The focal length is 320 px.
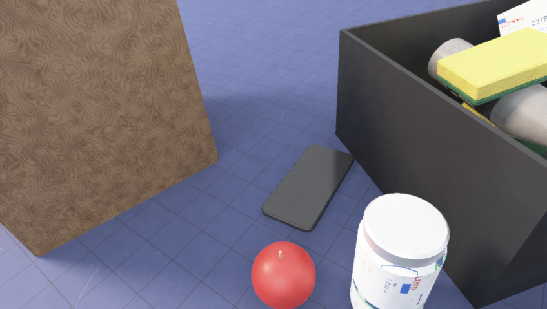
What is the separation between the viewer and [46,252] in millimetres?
389

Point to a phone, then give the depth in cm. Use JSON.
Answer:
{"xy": [308, 187], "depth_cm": 42.2}

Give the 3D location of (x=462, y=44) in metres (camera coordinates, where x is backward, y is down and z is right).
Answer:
(-0.414, -0.144, 0.247)

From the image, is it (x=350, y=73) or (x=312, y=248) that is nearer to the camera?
(x=312, y=248)

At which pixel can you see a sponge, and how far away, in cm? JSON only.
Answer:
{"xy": [497, 66], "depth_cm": 34.0}

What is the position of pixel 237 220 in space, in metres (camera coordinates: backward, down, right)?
(-0.401, 0.084, -0.046)

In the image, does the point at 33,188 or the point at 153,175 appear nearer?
the point at 33,188

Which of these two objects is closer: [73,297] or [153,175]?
[73,297]

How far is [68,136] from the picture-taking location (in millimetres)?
342

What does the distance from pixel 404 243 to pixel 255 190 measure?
252 millimetres

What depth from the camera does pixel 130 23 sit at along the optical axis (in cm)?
32.8

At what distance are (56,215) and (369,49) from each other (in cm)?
41.2

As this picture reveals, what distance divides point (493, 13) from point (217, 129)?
462 mm

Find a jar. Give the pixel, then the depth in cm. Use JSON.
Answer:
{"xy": [398, 253], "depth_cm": 21.0}

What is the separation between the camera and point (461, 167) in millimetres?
264

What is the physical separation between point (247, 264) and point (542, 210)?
266 mm

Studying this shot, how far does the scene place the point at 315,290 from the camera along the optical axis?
0.323 meters

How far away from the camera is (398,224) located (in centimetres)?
22.6

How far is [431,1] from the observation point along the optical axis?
39.29 inches

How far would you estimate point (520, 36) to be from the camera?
36.6cm
